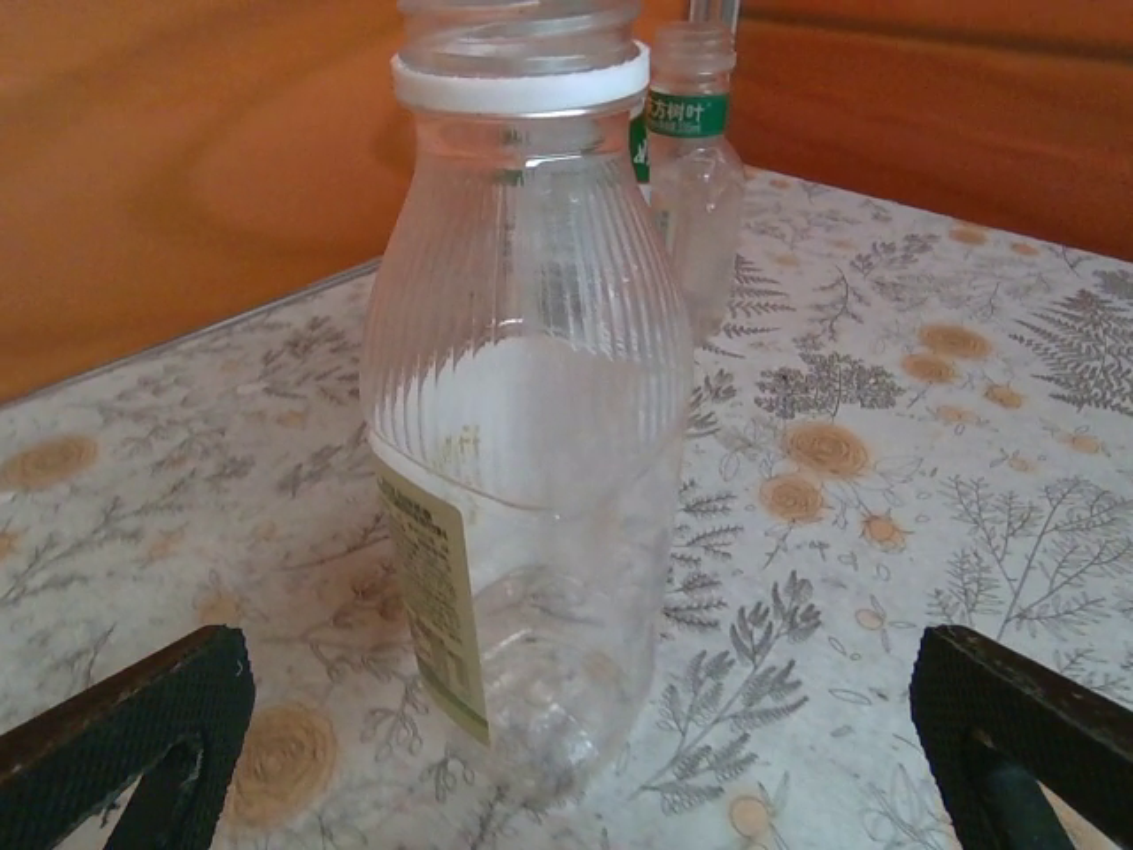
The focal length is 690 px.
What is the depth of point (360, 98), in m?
0.473
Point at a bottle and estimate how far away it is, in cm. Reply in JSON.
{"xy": [528, 353], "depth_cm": 11.0}
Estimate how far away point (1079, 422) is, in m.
0.344
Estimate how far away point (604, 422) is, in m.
0.123
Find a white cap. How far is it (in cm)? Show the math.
Pixel: (556, 92)
Endpoints: (395, 88), (649, 75)
Span in the image = √((649 − 395)² + (88 − 75)²) = 254 px
True span ≈ 3.8 cm
Depth = focal length × true span ÷ span in the image = 690 × 3.8 ÷ 254 = 10.3 cm
